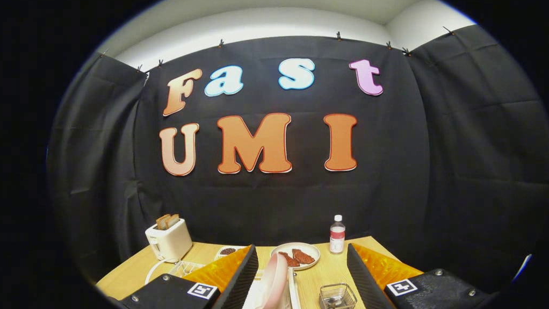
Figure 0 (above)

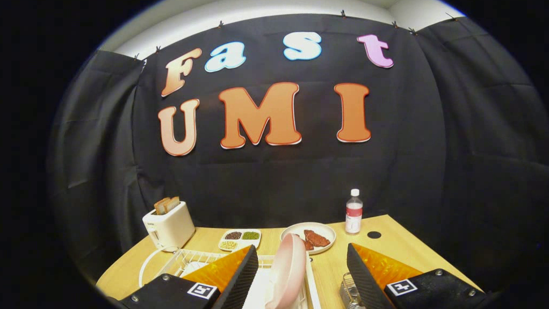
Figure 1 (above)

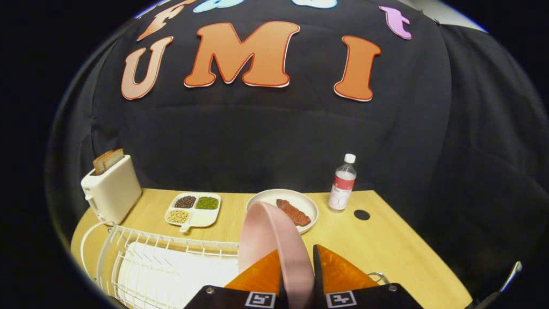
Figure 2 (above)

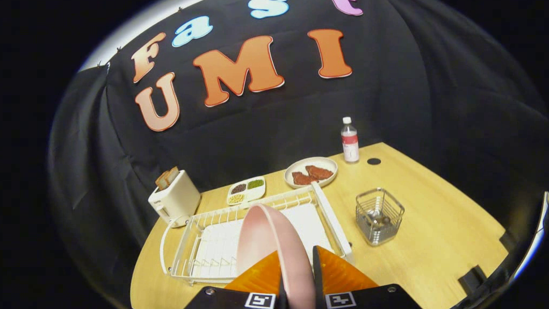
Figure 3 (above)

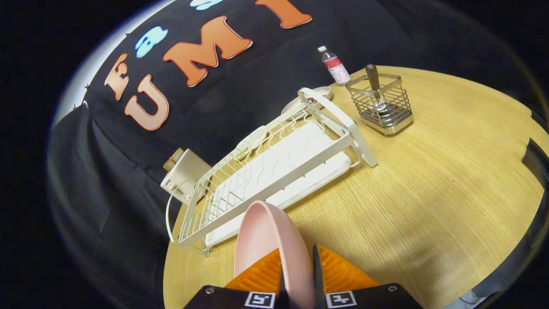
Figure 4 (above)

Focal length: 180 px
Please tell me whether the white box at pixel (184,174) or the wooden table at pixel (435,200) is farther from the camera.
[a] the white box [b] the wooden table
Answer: a
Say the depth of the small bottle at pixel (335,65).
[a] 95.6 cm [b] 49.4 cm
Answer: b
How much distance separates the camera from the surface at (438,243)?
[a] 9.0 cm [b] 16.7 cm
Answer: a
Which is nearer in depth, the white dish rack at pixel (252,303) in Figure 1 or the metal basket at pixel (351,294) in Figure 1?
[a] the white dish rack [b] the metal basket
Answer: b
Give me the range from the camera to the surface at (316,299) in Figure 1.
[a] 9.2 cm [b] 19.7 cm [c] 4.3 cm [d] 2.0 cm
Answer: b
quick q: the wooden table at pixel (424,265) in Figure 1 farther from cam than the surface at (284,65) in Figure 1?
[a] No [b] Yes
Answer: a
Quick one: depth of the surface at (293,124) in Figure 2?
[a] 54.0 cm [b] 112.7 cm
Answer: a
